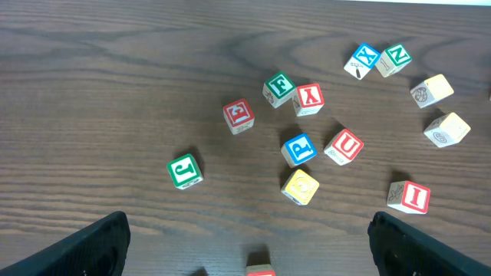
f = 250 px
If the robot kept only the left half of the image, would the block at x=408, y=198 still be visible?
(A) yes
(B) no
B
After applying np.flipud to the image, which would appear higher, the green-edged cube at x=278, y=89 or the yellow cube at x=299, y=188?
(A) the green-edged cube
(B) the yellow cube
B
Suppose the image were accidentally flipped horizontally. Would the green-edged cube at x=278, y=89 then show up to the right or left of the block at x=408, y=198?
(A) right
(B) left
A
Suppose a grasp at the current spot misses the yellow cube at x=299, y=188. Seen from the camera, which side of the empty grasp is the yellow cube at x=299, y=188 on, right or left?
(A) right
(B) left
A
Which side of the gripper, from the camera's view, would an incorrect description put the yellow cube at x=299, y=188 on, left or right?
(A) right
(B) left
B
